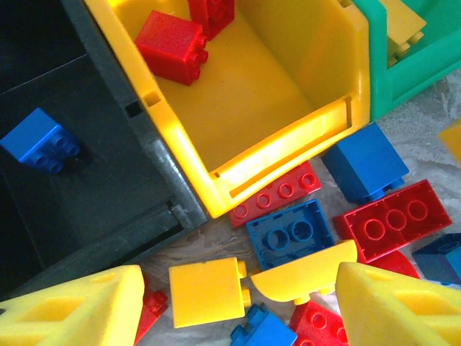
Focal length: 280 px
Give me the range from the camera to the square yellow brick at <205, 292>.
about 0.15 metres
Is the fingertip distance to the yellow bin at <288, 144> shorter than 0.2 metres? Yes or no?
yes
teleop check: sideways distance from claw to the black bin at <86, 202>?
left 0.10 metres
What three-part shift, in the hand's frame, reaches the blue brick at <39, 140>?
left 0.12 metres, up 0.02 metres, forward 0.09 metres
The square yellow brick at <205, 292> is on the left or the right of the end effector?
left
How much more forward travel do the fingers need to be level with the black bin at <86, 202>?
about 0.10 metres
